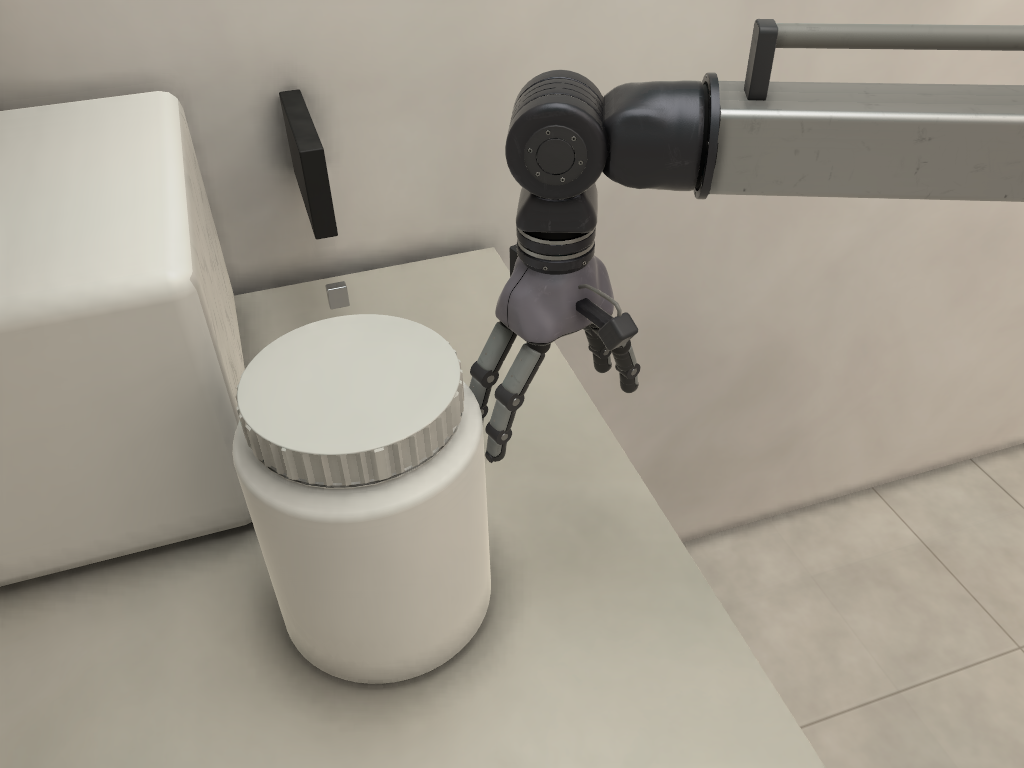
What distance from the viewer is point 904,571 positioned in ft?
6.205

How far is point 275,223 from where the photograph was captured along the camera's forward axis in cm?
116.0

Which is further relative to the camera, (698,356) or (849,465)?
(849,465)

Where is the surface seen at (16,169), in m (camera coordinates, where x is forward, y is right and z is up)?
(0.801, -0.473, 0.205)

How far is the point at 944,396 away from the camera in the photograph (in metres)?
1.950

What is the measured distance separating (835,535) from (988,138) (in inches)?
62.90

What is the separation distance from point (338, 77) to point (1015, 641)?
5.621 feet

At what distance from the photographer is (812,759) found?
65.3 cm

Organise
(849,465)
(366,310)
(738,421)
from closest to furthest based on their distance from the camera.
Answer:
(366,310), (738,421), (849,465)

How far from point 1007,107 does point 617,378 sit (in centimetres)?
104.9

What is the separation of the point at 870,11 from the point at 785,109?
899 millimetres

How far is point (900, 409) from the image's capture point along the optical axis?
1923 mm

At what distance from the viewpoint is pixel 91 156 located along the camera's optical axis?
0.821m

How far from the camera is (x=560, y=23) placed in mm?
1120

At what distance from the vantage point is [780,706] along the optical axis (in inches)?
27.05

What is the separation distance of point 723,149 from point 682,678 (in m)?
0.432

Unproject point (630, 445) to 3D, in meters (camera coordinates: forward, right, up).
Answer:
(1.691, 0.239, -0.124)

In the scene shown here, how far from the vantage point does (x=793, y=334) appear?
164.8 cm

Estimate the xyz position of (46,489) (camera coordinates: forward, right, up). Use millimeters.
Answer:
(728, -404, -91)

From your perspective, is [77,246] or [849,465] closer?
[77,246]

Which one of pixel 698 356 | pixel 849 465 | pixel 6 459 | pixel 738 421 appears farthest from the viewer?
pixel 849 465

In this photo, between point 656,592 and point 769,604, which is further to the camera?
point 769,604

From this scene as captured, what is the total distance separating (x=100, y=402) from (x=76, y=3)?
51.6cm
